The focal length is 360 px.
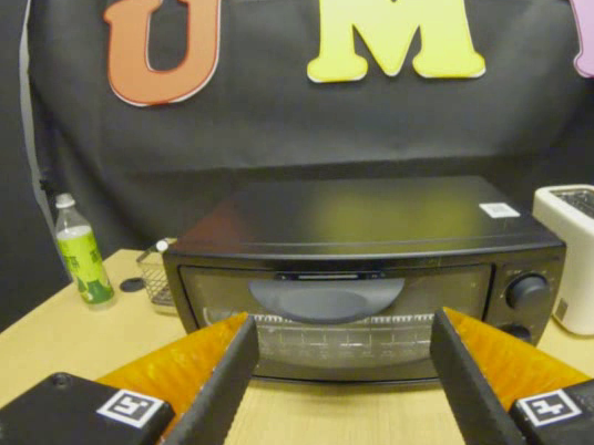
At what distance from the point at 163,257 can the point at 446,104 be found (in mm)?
539

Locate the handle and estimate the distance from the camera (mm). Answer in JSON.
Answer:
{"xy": [327, 296], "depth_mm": 246}

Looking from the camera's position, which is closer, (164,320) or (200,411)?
(200,411)

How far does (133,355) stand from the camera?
38.3 centimetres

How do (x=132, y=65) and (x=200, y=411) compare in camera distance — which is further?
(x=132, y=65)

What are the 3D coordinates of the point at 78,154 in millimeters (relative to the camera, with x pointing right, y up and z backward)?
(-513, 156, -693)

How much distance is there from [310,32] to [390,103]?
0.21 metres

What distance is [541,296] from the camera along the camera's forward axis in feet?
0.72

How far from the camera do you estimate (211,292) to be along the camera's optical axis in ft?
0.95

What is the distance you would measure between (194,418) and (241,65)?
650 millimetres

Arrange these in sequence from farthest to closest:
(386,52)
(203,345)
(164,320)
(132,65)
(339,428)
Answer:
(132,65) → (386,52) → (164,320) → (339,428) → (203,345)

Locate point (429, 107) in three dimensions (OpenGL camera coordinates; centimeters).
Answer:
(23.1, 23.0, -56.6)

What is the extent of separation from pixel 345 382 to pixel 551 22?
79.4 cm

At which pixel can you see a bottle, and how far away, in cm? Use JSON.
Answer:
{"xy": [82, 255], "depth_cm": 44.8}

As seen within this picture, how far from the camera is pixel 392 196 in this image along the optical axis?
363 mm

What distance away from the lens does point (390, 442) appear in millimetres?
248

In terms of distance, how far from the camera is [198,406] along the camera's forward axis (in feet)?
0.28

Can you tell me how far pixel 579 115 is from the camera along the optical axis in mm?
515

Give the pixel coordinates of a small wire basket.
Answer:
[157, 279]

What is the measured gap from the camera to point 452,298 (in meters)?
0.25
